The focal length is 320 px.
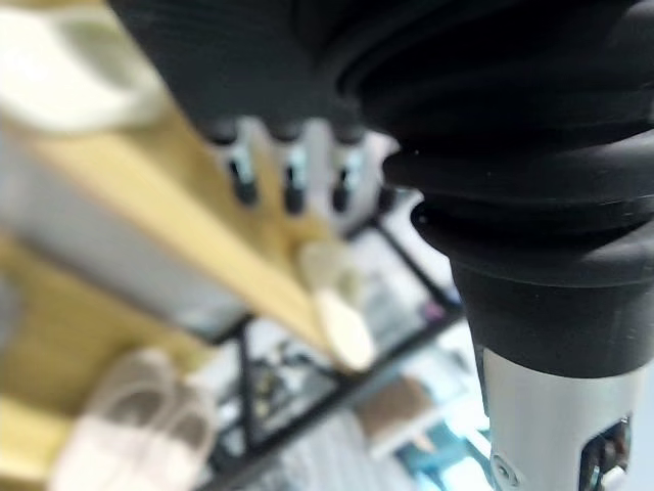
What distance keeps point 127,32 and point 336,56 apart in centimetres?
4.9

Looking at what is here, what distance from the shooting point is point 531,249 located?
0.065 meters

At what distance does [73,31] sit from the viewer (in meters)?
0.164

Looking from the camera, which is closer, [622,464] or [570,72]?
[570,72]

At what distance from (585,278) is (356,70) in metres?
0.063

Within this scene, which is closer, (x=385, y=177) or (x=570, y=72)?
(x=570, y=72)

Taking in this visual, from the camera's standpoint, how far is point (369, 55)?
6.5 cm

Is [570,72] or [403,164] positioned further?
[403,164]

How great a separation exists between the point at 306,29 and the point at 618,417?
0.123 m

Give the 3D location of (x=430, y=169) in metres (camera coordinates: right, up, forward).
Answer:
(0.020, 0.020, 0.067)

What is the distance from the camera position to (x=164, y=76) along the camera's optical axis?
0.281ft

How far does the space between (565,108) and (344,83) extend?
0.144 ft

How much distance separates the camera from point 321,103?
9.1cm

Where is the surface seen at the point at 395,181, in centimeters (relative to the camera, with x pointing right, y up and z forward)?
(1.5, 2.0, 7.7)

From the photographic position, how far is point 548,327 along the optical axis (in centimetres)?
8.1

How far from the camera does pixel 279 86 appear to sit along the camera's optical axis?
0.276ft

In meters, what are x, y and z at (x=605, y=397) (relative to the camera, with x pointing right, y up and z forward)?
(0.071, -0.035, 0.084)

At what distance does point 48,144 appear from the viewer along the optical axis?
0.154 meters

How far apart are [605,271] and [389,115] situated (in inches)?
2.10

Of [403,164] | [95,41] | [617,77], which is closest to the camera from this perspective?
[617,77]

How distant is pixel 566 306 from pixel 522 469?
0.214 ft

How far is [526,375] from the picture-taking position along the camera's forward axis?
9.1 cm

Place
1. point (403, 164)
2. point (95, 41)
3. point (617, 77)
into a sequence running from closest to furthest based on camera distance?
point (617, 77), point (403, 164), point (95, 41)
